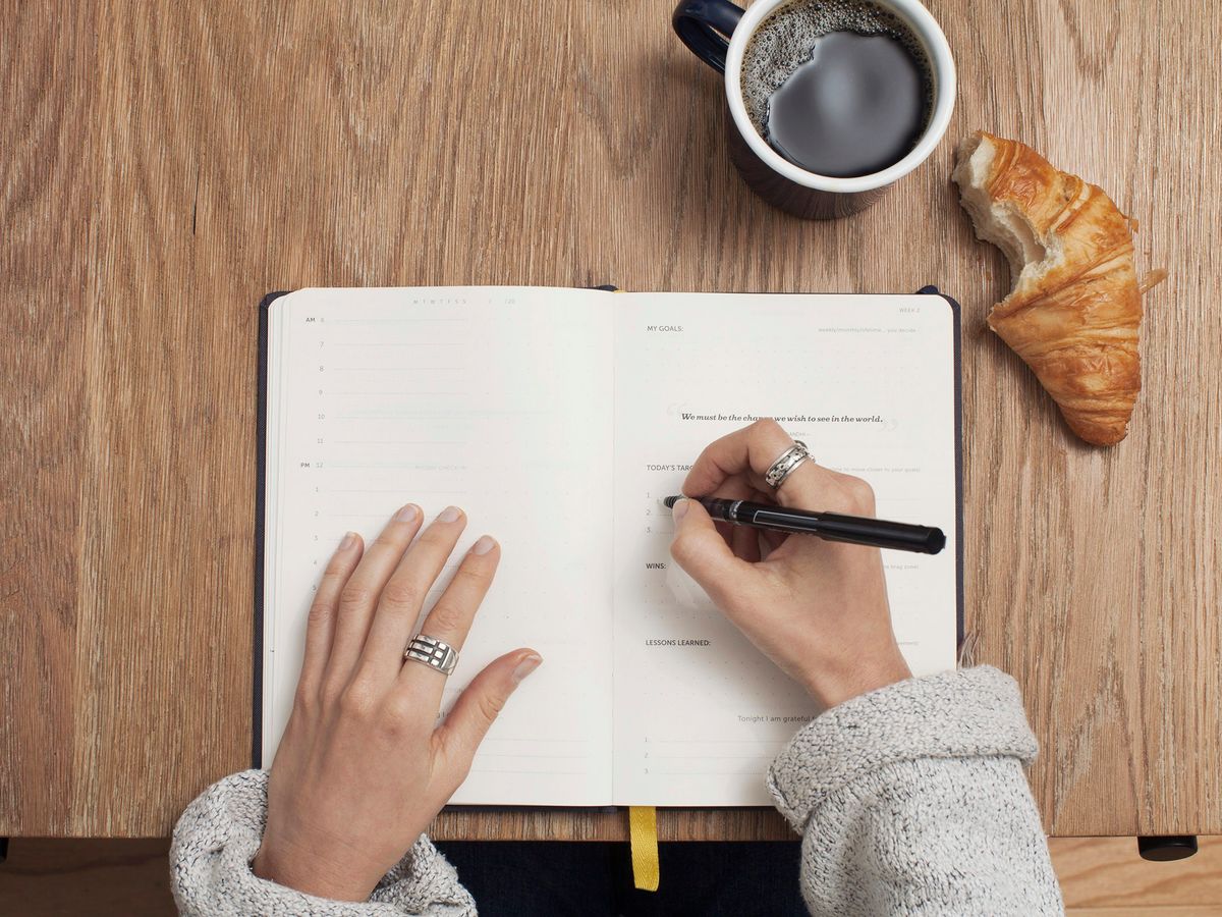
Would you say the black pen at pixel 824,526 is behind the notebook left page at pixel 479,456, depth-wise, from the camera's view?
no
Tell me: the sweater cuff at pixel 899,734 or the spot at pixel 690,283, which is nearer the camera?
the sweater cuff at pixel 899,734
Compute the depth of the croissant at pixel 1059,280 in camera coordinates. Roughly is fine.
16 inches
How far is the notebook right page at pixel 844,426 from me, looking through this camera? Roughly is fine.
16 inches
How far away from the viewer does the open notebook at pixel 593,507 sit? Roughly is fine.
16 inches
